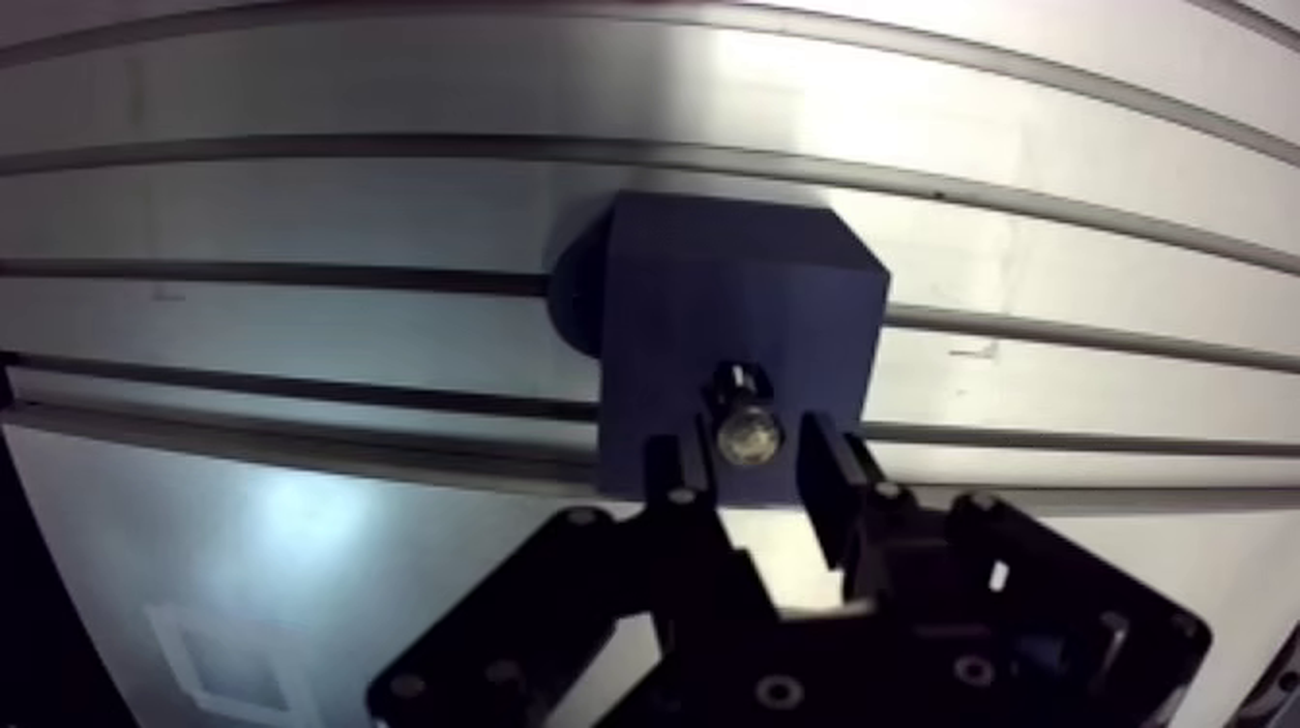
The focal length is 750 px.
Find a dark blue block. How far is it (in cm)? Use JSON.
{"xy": [747, 281], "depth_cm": 18.8}
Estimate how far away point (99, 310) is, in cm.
27.3
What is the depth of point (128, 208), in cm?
25.2
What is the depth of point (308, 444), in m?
0.296
